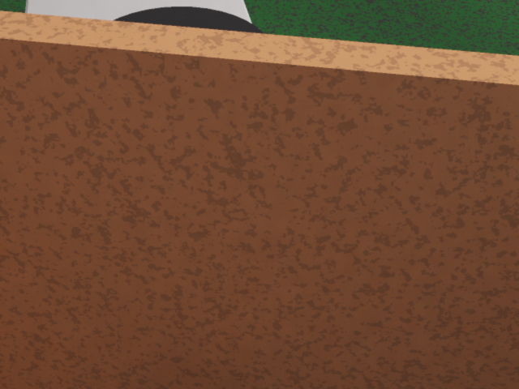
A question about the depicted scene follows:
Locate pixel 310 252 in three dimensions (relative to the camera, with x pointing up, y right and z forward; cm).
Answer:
(-1.3, 1.2, 17.8)

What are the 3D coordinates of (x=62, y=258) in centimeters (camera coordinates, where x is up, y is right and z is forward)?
(-1.6, -4.9, 19.1)

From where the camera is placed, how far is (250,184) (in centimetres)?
16.7

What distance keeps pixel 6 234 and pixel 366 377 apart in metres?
0.10

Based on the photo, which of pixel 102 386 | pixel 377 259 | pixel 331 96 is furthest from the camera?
pixel 102 386

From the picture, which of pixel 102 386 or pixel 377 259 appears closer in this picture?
pixel 377 259

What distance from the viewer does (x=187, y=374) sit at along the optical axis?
216 mm

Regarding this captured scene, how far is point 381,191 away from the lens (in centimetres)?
16.3

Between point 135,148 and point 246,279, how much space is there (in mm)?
44

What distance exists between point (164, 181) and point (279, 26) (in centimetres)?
232.2

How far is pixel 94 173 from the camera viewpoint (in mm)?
171

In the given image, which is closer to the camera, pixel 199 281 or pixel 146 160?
pixel 146 160

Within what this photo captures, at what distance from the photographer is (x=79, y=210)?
17.9cm

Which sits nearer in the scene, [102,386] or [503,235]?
[503,235]

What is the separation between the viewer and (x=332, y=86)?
14.7cm

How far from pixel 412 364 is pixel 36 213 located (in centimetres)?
10.3

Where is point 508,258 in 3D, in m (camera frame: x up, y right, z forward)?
(-0.014, 0.056, 0.171)

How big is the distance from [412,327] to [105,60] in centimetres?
9.9

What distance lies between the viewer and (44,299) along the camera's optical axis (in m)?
0.20

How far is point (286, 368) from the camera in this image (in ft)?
0.68

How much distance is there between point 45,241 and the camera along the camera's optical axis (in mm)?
188

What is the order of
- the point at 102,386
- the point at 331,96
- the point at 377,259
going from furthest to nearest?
the point at 102,386 > the point at 377,259 > the point at 331,96

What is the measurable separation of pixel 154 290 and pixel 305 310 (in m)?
0.04
